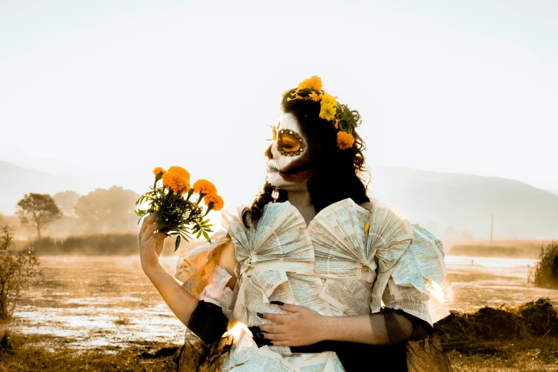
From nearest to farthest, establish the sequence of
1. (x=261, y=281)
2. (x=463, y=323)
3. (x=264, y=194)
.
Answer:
1. (x=261, y=281)
2. (x=264, y=194)
3. (x=463, y=323)

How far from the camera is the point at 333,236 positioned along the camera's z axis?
2242 millimetres

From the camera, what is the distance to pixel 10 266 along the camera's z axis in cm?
678

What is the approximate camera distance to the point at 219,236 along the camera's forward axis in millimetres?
2424

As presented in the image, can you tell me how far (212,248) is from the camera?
2.42 m

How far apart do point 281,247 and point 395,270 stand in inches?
20.2

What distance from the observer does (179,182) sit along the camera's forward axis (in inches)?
82.8

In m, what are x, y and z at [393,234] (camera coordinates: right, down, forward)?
(0.52, 0.22, 2.21)

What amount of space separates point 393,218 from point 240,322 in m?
0.87

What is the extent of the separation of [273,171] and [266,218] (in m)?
0.30

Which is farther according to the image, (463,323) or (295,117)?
(463,323)

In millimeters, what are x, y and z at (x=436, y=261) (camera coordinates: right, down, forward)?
(715, 344, 2230)

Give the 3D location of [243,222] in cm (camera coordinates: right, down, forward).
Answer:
(-17, 18, 238)

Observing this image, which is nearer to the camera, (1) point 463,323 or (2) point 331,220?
(2) point 331,220

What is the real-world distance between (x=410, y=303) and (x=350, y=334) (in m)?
0.31

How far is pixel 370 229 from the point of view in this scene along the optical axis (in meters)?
2.24

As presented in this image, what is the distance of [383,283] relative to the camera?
2.22 meters

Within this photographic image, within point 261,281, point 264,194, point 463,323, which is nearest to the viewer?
point 261,281

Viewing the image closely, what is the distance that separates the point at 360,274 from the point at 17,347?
5446 mm

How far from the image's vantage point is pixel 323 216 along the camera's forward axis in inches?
89.3

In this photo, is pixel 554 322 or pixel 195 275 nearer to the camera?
pixel 195 275

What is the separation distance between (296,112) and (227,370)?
50.4 inches

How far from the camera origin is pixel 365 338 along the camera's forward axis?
82.4 inches
